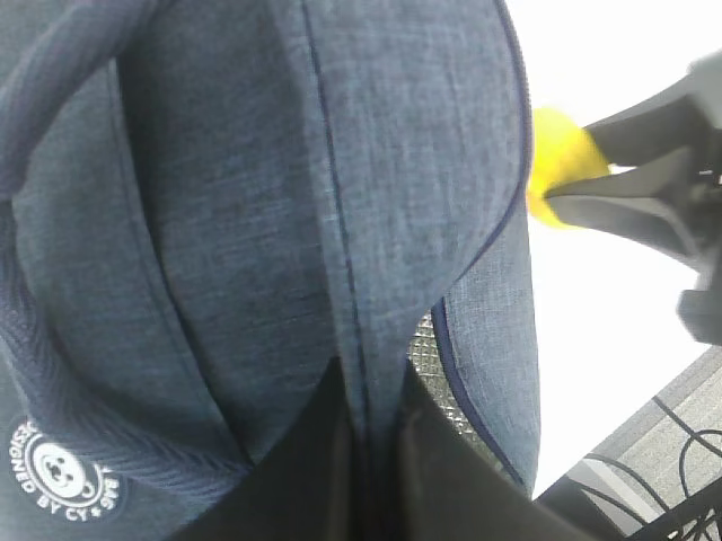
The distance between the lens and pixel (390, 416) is 9.6 cm.
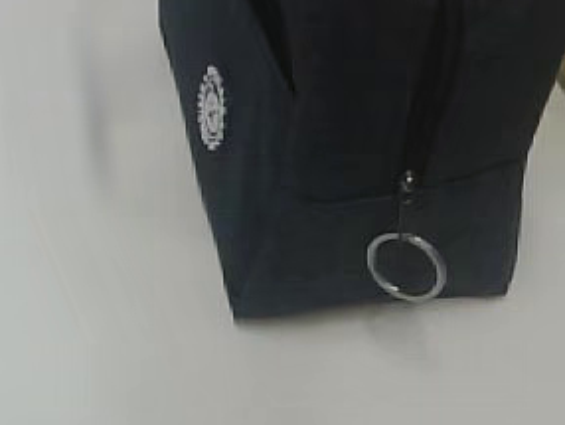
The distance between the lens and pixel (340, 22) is 29.0 cm.
